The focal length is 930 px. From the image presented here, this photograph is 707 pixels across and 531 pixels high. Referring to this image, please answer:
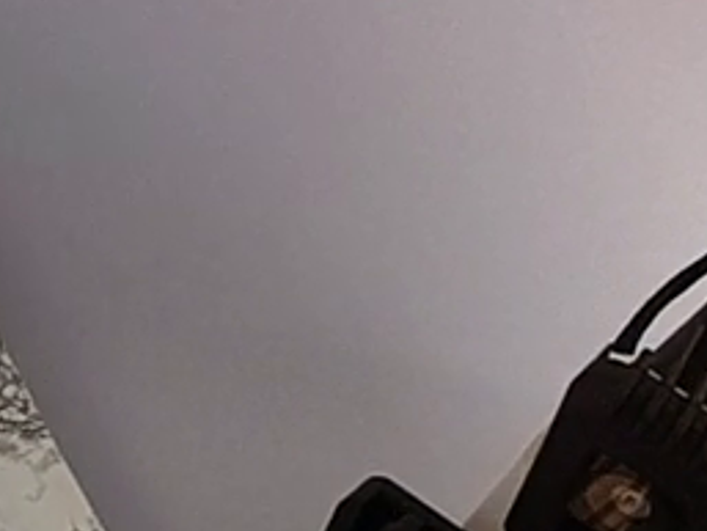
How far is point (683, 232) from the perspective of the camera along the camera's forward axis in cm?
73.3

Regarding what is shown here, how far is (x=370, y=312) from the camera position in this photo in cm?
76.2

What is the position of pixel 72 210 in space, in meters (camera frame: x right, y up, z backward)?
(-0.240, 0.048, -0.771)

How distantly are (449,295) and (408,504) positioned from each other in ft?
1.819

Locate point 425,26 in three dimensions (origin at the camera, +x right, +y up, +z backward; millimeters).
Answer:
(59, 193, -735)

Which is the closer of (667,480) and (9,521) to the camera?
(667,480)

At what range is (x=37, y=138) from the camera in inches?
30.25

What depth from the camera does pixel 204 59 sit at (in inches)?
29.62

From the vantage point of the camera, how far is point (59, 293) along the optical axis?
77.8cm

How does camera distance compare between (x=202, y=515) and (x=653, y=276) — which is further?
(x=202, y=515)

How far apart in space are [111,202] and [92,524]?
0.897 ft

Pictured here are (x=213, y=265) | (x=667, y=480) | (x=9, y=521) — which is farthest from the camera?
(x=213, y=265)

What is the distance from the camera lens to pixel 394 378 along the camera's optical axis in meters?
0.766

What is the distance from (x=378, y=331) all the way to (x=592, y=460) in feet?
2.027

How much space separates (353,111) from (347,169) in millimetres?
47

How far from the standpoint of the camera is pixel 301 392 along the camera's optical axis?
0.773 meters

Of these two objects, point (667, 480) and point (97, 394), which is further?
point (97, 394)

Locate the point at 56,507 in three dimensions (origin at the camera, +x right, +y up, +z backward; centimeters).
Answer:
(-23.6, -19.3, -69.8)

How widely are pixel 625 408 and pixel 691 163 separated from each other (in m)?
0.643

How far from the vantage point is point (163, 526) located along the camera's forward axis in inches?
31.24

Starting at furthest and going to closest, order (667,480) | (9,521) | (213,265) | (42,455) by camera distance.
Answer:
1. (213,265)
2. (42,455)
3. (9,521)
4. (667,480)

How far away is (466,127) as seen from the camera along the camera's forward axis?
0.741 metres
